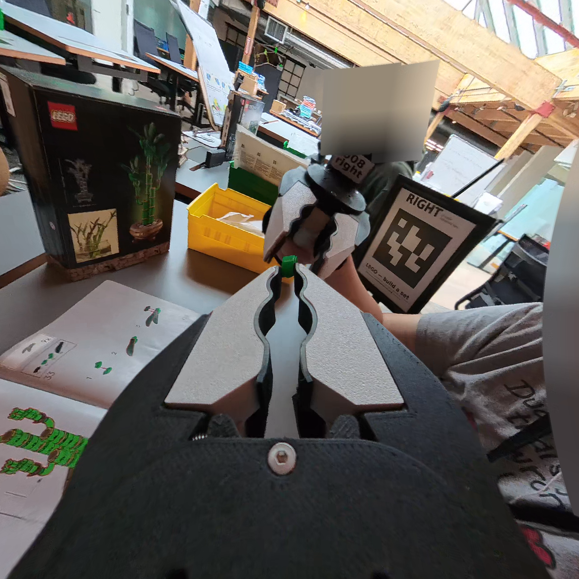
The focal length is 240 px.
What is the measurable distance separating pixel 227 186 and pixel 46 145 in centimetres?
67.8

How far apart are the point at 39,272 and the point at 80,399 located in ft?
0.785

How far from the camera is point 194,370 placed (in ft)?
0.241

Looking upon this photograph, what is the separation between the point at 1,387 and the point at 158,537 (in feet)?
1.216

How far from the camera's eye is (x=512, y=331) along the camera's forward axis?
31.2 cm

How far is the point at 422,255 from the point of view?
1.971 feet

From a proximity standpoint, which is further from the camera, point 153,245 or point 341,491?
point 153,245

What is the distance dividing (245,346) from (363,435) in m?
0.043

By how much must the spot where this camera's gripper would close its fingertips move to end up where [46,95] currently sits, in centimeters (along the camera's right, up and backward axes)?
(-25.6, 19.1, -10.4)

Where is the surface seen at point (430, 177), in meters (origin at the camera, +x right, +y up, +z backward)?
(1.930, 1.537, -3.332)

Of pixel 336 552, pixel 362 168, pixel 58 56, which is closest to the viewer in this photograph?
pixel 336 552

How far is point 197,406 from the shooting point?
6.4 cm

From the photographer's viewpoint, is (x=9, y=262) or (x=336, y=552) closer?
(x=336, y=552)

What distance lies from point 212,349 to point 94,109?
0.387 metres

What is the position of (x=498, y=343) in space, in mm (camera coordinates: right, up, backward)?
(272, -71, -317)

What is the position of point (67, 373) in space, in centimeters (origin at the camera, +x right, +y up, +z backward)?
(-27.0, -10.2, -29.5)

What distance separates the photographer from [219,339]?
84 millimetres

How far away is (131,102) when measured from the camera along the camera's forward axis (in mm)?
342

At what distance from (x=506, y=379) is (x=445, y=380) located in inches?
3.45

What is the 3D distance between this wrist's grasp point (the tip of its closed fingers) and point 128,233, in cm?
40.5

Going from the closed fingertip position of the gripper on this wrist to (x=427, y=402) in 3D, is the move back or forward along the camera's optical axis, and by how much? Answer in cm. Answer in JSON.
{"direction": "back", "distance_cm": 8.8}

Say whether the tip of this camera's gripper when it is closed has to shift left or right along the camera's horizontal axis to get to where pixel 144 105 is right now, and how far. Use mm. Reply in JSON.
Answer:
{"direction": "left", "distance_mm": 211}

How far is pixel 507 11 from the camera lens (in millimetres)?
4573

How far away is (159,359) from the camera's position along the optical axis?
7.7 cm

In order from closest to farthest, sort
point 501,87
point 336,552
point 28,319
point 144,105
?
point 336,552 → point 28,319 → point 144,105 → point 501,87

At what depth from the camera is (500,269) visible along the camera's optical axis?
5.390 ft
